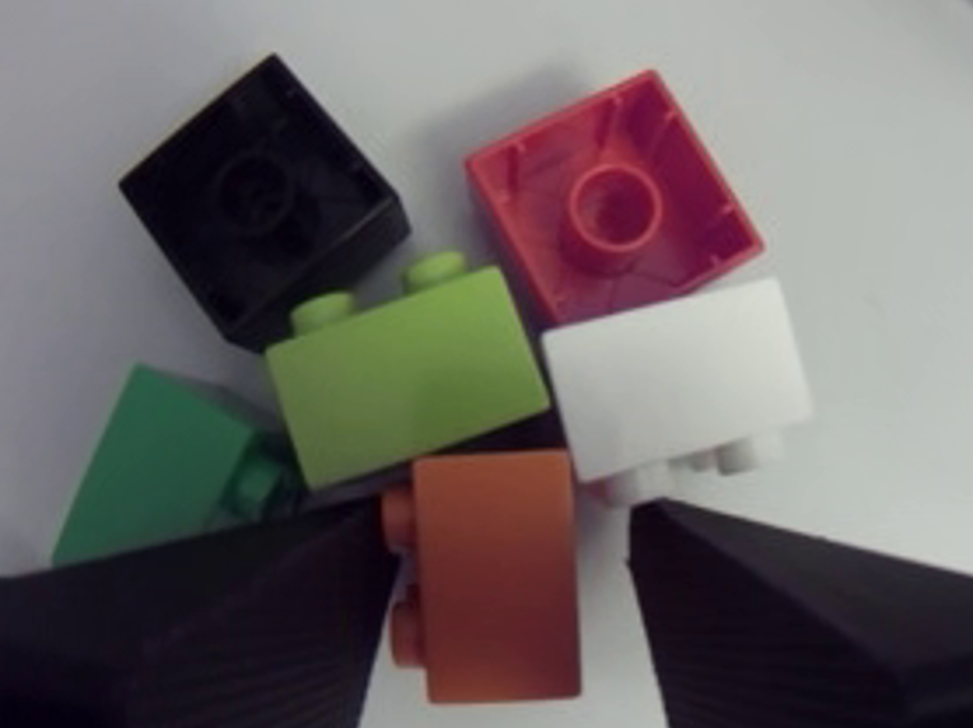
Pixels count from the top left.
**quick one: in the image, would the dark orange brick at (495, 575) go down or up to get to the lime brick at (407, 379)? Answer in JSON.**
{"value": "up"}

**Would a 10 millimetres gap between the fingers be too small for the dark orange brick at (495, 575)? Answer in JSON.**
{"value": true}

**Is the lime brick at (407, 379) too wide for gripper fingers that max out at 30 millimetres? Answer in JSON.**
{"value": false}

